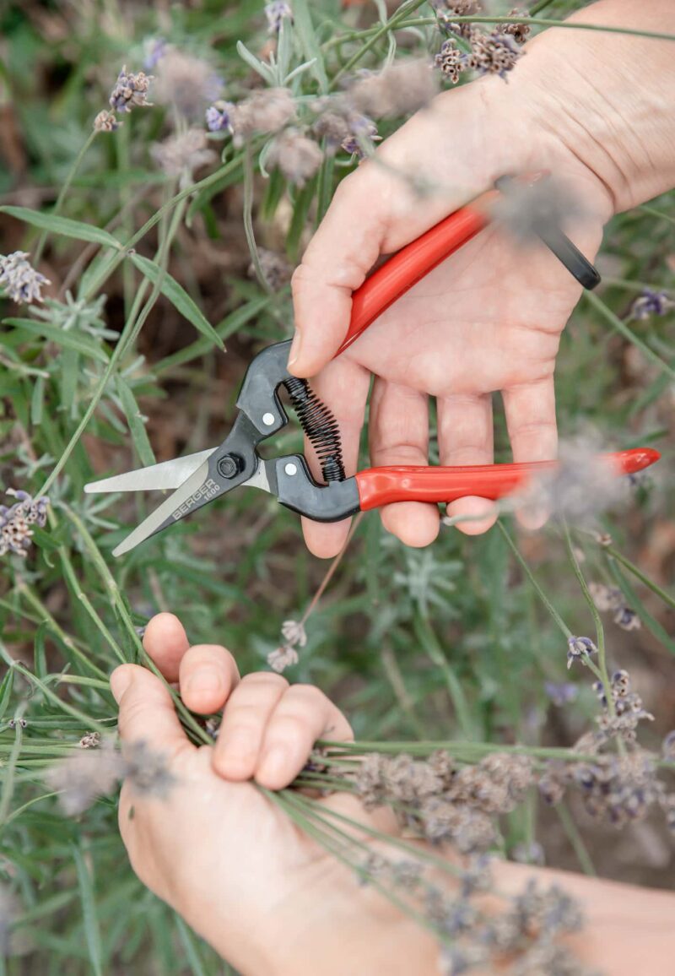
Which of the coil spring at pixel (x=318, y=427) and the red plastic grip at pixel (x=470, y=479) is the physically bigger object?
red plastic grip
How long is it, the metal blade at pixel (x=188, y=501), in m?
0.057
